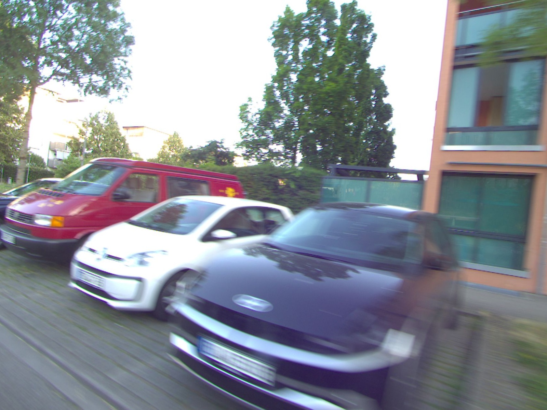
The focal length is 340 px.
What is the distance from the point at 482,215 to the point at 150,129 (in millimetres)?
75444

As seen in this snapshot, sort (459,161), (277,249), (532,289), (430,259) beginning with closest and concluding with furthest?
(430,259) → (277,249) → (532,289) → (459,161)

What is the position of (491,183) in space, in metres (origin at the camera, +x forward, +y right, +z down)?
(8.14, 5.46, -0.51)

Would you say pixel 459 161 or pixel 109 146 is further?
pixel 109 146

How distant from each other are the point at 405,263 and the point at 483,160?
6737 mm

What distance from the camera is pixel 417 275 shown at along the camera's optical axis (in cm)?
262

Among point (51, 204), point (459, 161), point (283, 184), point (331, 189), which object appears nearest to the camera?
point (51, 204)

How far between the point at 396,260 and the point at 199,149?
834 inches

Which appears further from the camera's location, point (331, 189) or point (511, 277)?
point (331, 189)

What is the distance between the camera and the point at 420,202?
354 inches

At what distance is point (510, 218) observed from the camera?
26.0ft

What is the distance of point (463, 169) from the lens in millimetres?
8291

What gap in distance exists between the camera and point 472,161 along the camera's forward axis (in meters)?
8.20

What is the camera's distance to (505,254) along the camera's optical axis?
7.94m

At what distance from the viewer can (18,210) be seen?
5411mm

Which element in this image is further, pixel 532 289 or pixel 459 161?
pixel 459 161

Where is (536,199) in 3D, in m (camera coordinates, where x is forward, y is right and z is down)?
(7.43, 6.08, -0.13)

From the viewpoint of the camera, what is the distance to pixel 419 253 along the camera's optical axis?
2844 millimetres

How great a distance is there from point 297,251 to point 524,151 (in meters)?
7.44

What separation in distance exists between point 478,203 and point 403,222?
6.35m

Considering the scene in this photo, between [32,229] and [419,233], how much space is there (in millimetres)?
5344

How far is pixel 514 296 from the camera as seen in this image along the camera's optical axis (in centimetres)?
677

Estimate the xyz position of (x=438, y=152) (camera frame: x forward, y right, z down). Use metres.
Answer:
(8.67, 4.35, -1.32)
